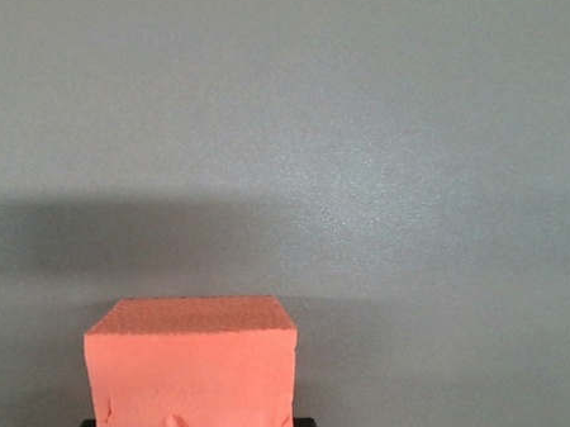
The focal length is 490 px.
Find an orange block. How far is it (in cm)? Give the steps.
Location: (191, 375)
Opposite edges: (97, 424), (292, 418)
Size in the image = sqrt((292 - 97)**2 + (424 - 418)**2) = 195 px
Real size ~ 5.5 cm
Depth = focal length * real size / size in the image = 490 * 5.5 / 195 = 13.8 cm
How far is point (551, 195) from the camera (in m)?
0.185
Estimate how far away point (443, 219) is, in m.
0.184
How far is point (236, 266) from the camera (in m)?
0.183
